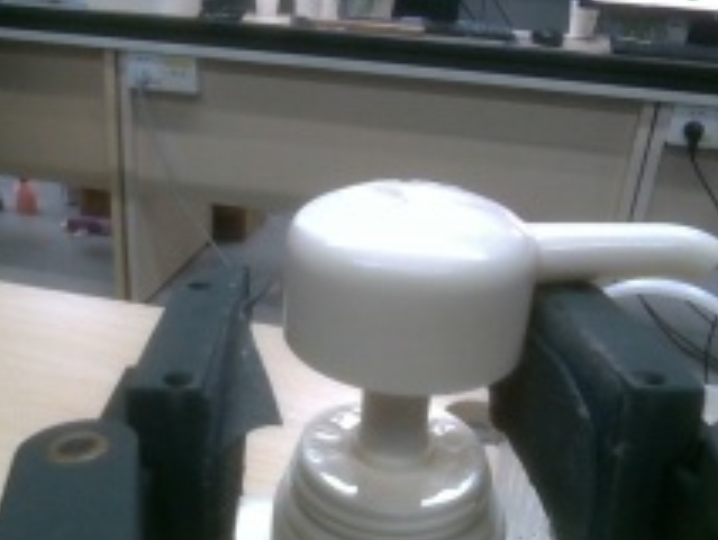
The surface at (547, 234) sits 9 centimetres from the camera.
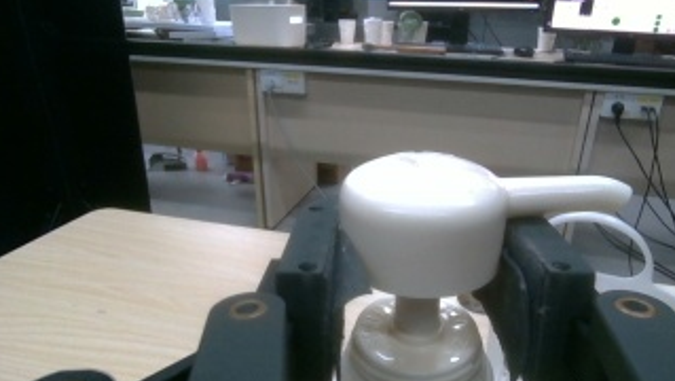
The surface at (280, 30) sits 165 centimetres from the camera.
